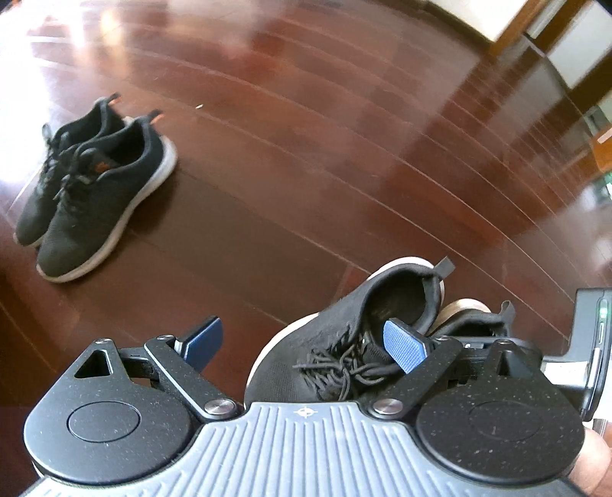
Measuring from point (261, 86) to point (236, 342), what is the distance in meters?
0.48

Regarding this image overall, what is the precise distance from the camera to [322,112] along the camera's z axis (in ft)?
1.69

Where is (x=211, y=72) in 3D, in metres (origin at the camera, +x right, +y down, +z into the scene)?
(-0.202, -0.388, 0.496)

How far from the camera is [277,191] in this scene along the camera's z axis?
0.43m

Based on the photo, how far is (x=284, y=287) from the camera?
1.272 feet

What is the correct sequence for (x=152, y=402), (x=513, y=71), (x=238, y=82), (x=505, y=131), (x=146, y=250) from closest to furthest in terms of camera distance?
(x=152, y=402) < (x=146, y=250) < (x=238, y=82) < (x=505, y=131) < (x=513, y=71)

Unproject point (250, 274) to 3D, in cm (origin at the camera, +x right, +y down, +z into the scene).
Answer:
(-7.6, 2.5, 38.3)

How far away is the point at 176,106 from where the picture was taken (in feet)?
1.47

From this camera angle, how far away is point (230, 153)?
43.8 centimetres

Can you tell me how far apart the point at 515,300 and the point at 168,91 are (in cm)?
82.7

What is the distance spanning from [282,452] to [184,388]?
1.35 inches

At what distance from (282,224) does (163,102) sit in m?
0.34

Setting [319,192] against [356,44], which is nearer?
[319,192]

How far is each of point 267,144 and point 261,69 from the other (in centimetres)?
23.0

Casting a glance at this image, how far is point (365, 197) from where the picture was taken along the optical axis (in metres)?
0.47

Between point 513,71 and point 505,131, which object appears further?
point 513,71

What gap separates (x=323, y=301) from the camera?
15.44 inches

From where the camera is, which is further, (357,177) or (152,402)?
(357,177)

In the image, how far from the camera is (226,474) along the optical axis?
40 mm

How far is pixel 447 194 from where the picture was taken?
0.52m

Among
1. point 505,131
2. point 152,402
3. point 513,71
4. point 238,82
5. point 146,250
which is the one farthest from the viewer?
point 513,71

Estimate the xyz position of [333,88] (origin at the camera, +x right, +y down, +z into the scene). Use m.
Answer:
(0.059, -0.365, 0.552)

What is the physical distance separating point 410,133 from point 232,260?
0.46 m
